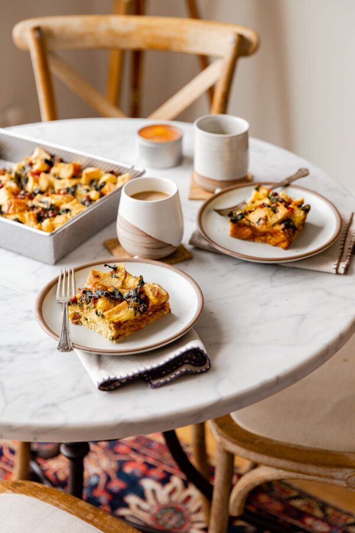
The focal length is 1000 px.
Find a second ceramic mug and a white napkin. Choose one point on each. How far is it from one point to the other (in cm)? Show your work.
Second ceramic mug: pixel (149, 218), depth: about 135.0 cm
White napkin: pixel (147, 363), depth: about 118.9 cm
Difference in the image plane: about 18.0 cm
Depth difference = 135.0 - 118.9 = 16.1 cm
Straight-line distance = sqrt(difference in the image plane^2 + depth difference^2) = sqrt(18.0^2 + 16.1^2) = 24.1 cm
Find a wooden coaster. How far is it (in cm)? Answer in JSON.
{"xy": [168, 260], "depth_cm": 139.0}
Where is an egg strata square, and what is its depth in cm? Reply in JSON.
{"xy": [117, 303], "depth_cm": 123.4}
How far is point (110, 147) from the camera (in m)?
1.727
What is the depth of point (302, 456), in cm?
139.4
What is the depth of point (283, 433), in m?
1.413
